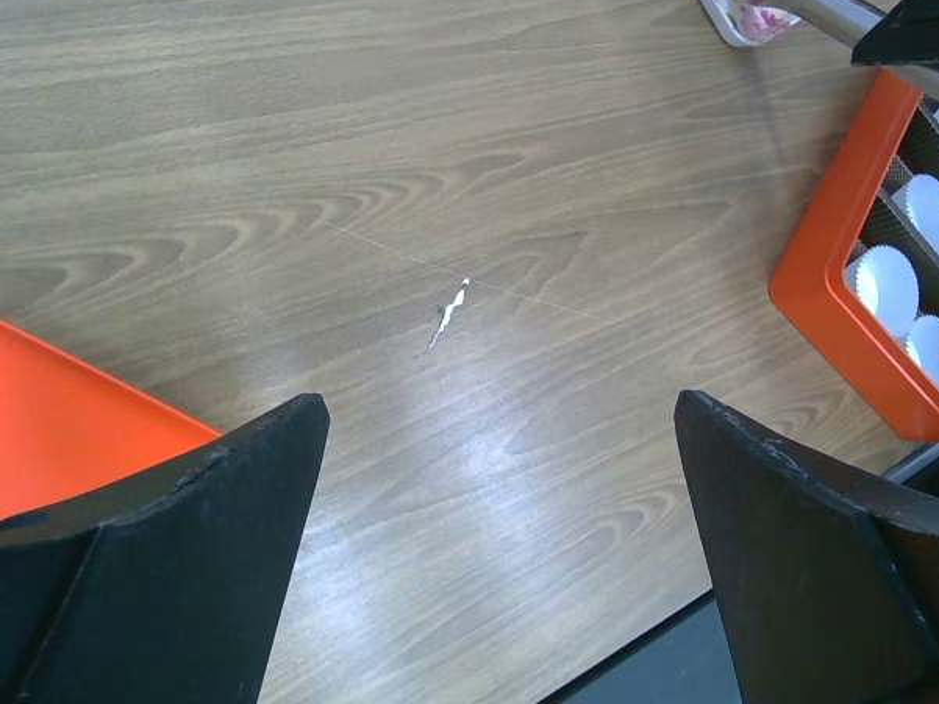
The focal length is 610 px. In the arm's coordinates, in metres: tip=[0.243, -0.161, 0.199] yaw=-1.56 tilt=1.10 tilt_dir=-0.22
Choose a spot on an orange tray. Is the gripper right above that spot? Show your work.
Orange tray: at (78, 430)
Spot straight below the gripper: (356, 424)
Offset right in the image ≈ -0.123 m
Offset up in the image ≈ -0.003 m
Image right, in the arm's axes = (cos(yaw), sin(yaw)) = (cos(-1.56), sin(-1.56)) = (0.011, -1.000)
Image up, in the arm's axes = (-sin(yaw), cos(yaw)) = (1.000, 0.011)
Move = offset right * image right + offset up * image up = -0.123 * (0.011, -1.000) + (-0.003) * (1.000, 0.011) = (-0.004, 0.123) m
New position = tip + move = (0.243, -0.161) + (-0.004, 0.123) = (0.239, -0.038) m
Distance to move = sqrt((-0.004)^2 + 0.123^2) = 0.123 m
Lined up (within 0.02 m)? 0.123 >= 0.02, so no
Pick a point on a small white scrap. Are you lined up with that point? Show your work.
Small white scrap: at (460, 297)
Spot straight below the gripper: (356, 424)
Offset right in the image ≈ 0.057 m
Offset up in the image ≈ 0.074 m
Image right, in the arm's axes = (cos(yaw), sin(yaw)) = (cos(-1.56), sin(-1.56)) = (0.011, -1.000)
Image up, in the arm's axes = (-sin(yaw), cos(yaw)) = (1.000, 0.011)
Move = offset right * image right + offset up * image up = 0.057 * (0.011, -1.000) + 0.074 * (1.000, 0.011) = (0.075, -0.056) m
New position = tip + move = (0.243, -0.161) + (0.075, -0.056) = (0.318, -0.217) m
Distance to move = sqrt(0.075^2 + (-0.056)^2) = 0.094 m
Lined up (within 0.02 m)? 0.094 >= 0.02, so no
